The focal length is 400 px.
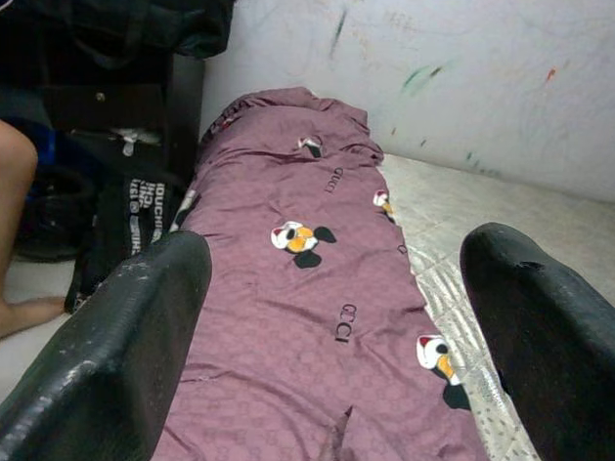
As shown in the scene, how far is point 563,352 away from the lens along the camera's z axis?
6.3 cm

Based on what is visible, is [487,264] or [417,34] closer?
[487,264]

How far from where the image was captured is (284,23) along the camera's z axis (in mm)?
1209

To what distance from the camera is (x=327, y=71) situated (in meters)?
1.282

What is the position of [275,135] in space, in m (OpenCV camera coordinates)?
(-0.088, -0.262, 1.101)

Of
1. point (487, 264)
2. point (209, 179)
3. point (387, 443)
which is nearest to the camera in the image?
point (487, 264)

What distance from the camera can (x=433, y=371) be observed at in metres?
0.569

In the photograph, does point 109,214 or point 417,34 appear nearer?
point 109,214

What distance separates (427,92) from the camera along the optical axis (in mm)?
1327

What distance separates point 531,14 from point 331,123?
0.708 m

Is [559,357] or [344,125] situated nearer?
[559,357]

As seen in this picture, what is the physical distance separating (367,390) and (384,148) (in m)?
1.043

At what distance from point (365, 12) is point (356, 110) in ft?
0.952

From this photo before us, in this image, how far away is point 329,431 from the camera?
0.466 meters

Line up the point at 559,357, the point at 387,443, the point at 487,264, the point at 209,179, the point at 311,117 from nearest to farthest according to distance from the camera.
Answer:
the point at 559,357
the point at 487,264
the point at 387,443
the point at 209,179
the point at 311,117

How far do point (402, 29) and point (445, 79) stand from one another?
21.9 cm

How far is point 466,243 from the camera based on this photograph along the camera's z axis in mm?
100

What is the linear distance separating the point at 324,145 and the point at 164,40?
0.487 meters

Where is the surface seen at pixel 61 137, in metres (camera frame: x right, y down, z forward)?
(-0.671, -0.254, 1.093)

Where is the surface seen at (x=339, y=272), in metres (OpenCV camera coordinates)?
(0.059, 0.076, 0.724)

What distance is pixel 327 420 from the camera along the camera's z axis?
1.560ft

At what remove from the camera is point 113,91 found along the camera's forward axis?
37.36 inches

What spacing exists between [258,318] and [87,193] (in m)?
0.749
